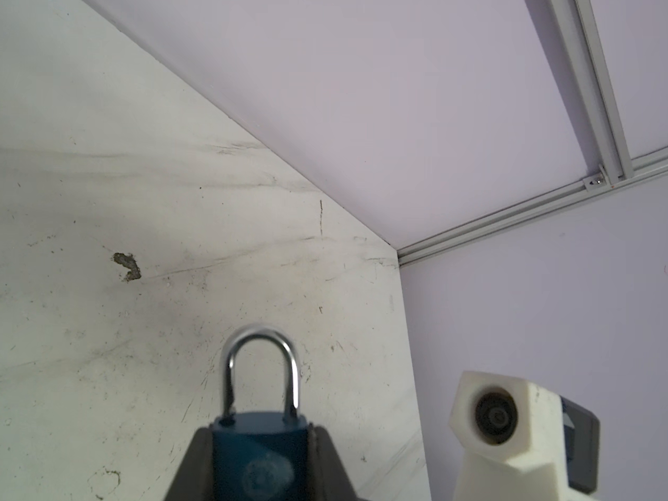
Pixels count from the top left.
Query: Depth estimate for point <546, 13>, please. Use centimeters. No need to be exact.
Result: 47 centimeters
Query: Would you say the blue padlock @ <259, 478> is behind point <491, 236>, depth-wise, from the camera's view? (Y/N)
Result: N
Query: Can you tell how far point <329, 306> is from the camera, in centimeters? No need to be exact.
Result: 57 centimeters
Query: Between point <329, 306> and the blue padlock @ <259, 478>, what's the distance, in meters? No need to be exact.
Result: 0.50 meters
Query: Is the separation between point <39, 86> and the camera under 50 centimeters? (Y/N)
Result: Y
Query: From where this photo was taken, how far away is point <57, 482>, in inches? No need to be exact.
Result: 9 inches
